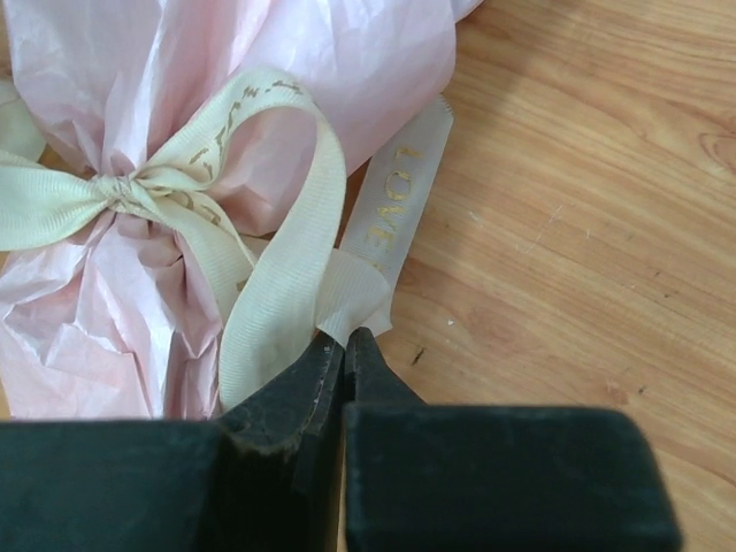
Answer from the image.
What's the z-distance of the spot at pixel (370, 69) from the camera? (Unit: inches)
5.4
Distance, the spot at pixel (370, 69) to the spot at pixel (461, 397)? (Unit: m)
0.116
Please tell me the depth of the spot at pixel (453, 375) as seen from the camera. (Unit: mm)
181
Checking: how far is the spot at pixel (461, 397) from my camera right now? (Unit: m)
0.180
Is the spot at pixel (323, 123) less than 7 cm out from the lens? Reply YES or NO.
NO
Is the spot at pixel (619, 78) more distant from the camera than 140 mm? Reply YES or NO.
YES
